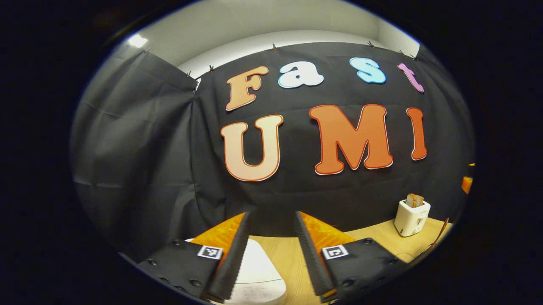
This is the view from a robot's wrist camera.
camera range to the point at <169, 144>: 0.660 m
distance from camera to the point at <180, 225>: 0.547 m
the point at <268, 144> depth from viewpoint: 0.575 m
